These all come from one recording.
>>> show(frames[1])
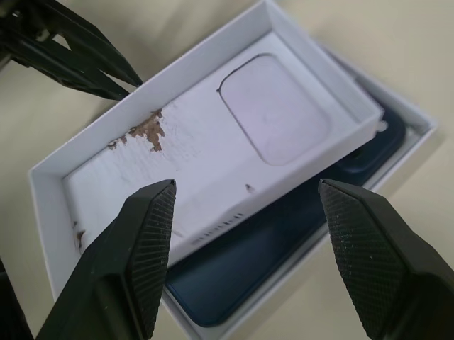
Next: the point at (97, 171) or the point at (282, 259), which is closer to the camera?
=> The point at (282, 259).
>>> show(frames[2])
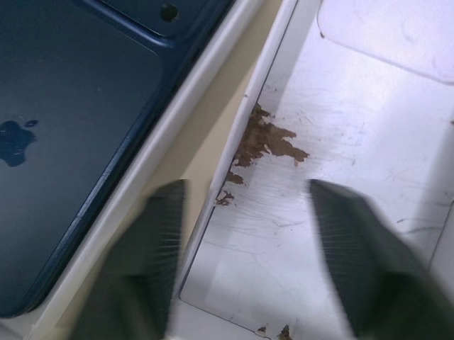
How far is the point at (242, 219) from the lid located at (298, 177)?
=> 31 mm.
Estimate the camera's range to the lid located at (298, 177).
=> 126 mm.
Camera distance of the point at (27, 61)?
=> 101 mm.
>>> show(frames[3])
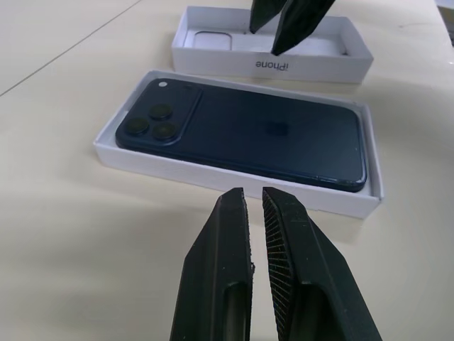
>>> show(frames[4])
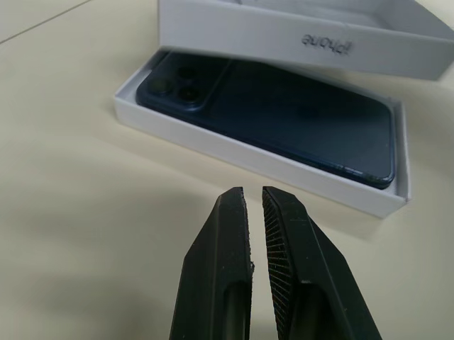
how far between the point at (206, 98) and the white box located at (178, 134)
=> 30 mm.
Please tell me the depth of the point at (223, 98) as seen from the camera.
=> 178 mm.
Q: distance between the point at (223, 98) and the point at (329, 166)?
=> 77 mm.
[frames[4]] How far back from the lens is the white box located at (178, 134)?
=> 167 mm.
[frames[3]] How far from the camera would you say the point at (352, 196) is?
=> 159 mm.
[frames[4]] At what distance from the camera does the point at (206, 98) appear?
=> 173 mm.
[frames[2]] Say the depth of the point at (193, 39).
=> 101 mm.
